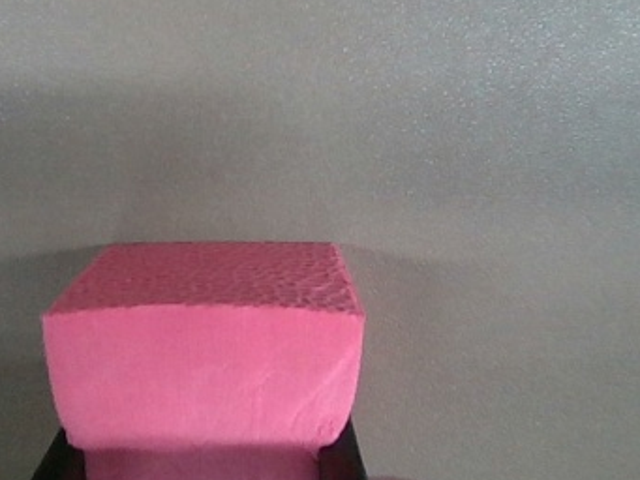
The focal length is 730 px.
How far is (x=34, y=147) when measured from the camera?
0.589 feet

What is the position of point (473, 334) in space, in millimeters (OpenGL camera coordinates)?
(40, -25, -199)

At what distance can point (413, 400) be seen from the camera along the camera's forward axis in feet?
0.66

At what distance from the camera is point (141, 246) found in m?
0.18

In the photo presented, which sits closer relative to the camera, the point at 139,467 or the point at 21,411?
the point at 139,467

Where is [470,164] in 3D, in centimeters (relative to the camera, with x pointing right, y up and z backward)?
(3.8, 2.0, -19.0)

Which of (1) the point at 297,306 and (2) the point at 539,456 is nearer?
(1) the point at 297,306

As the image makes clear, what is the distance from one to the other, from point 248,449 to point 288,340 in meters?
0.02

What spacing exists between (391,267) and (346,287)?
44 mm

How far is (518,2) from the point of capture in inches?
7.16

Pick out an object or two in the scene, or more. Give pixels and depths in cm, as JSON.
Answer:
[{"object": "pink-red cube", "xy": [205, 372], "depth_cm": 13.2}]

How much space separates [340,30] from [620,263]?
9.5cm

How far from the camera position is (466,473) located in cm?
20.8

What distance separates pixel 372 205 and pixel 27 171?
9.0 centimetres

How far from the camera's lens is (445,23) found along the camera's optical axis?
0.596 feet

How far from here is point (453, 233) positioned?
0.19 m

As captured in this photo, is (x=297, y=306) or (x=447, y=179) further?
(x=447, y=179)

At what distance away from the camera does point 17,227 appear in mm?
183
